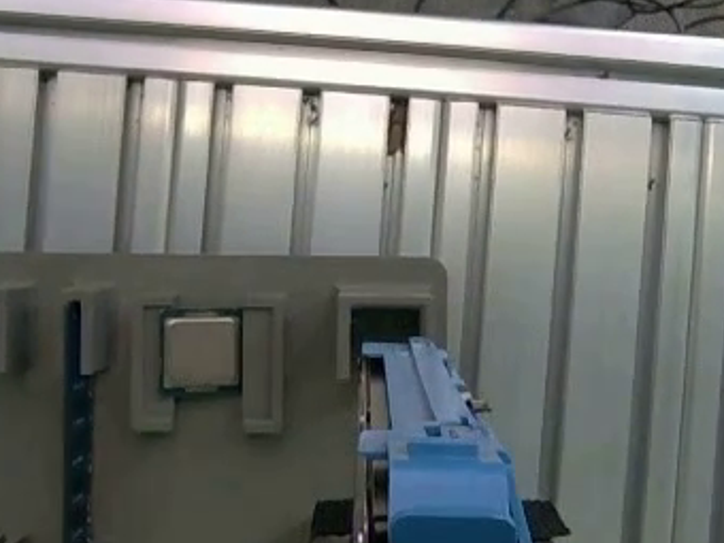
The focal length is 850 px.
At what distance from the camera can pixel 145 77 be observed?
382mm

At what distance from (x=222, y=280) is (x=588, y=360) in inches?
6.62

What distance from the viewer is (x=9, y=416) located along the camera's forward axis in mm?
376

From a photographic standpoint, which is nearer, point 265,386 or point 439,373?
point 439,373

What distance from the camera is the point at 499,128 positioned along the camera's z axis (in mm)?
380

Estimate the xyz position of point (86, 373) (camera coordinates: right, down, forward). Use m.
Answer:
(-0.114, 0.042, 0.353)

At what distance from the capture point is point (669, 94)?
0.378 meters

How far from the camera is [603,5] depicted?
1205 millimetres

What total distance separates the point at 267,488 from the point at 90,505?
7.8cm

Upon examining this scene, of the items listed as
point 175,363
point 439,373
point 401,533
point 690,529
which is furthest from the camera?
point 690,529

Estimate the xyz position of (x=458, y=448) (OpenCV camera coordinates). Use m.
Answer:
(0.015, 0.028, 0.135)

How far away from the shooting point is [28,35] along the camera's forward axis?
1.240ft

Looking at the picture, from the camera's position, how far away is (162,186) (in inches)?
15.04

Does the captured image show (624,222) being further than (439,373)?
Yes

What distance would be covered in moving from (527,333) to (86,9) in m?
0.247

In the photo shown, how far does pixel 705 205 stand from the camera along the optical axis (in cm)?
38.2

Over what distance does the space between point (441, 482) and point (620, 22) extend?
1206 millimetres

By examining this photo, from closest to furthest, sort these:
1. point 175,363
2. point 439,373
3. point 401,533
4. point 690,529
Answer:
1. point 401,533
2. point 439,373
3. point 175,363
4. point 690,529

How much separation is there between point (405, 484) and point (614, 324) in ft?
0.918

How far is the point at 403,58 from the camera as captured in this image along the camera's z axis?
1.244ft

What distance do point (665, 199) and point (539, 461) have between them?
13.2cm

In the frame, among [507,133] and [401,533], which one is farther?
[507,133]

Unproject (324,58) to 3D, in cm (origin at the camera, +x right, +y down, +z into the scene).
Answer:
(-1.7, -9.7, 38.2)
